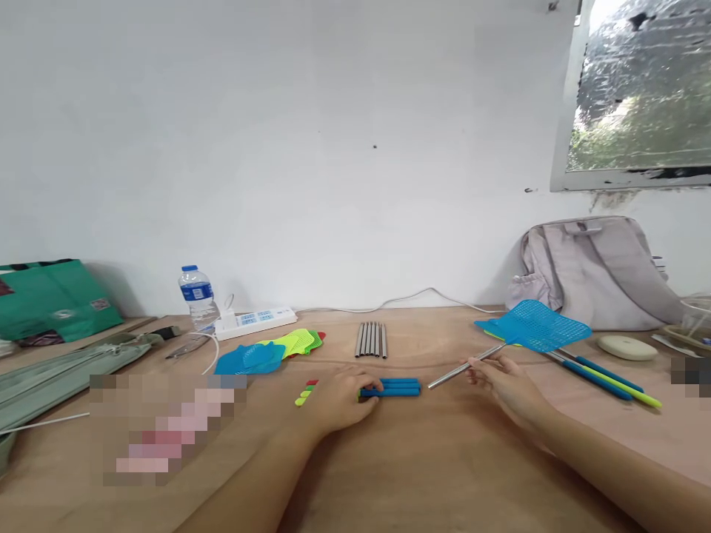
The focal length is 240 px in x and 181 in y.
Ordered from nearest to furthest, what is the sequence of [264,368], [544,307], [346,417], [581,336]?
[346,417]
[581,336]
[544,307]
[264,368]

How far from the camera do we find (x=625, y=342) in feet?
1.396

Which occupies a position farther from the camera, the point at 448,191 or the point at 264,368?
the point at 448,191

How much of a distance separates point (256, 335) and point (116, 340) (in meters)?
0.326

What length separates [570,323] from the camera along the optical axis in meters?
0.343

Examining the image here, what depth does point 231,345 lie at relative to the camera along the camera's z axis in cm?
57.8

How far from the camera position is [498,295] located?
0.686 metres

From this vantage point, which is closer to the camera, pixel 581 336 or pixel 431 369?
pixel 581 336

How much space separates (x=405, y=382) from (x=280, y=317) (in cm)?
42.2

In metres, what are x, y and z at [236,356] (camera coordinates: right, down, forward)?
(-0.252, 0.254, 0.518)

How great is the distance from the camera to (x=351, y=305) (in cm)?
72.3

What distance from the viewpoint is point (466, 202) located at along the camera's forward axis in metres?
0.629

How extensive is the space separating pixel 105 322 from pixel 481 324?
1077mm

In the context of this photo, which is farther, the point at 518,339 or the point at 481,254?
the point at 481,254

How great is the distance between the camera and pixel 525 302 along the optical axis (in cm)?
40.0

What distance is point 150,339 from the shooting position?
608 millimetres

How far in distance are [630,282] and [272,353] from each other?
2.759ft

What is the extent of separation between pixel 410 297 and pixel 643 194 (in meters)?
0.759

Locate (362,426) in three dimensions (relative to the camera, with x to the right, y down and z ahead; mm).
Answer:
(10, 282, 310)

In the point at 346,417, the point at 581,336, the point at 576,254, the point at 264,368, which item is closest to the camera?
the point at 346,417

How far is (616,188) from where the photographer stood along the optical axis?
65.2 cm

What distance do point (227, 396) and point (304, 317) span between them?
0.335m

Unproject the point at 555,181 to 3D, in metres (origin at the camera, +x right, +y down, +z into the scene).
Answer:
(0.558, -0.313, 0.624)
